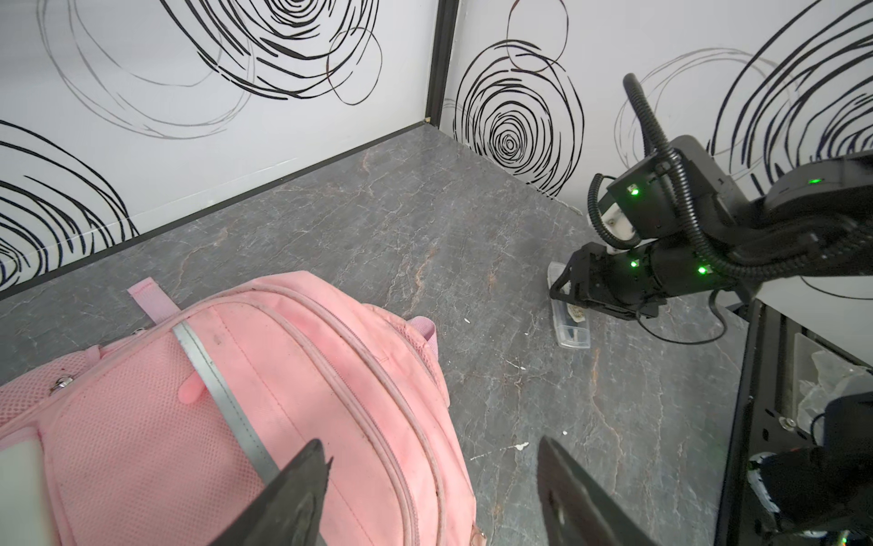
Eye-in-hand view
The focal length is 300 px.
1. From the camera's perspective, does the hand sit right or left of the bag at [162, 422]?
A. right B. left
A
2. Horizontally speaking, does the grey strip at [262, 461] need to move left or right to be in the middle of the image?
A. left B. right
B
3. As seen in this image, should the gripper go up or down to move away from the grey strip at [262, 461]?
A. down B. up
B
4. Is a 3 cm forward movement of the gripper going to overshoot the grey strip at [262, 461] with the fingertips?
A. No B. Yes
A
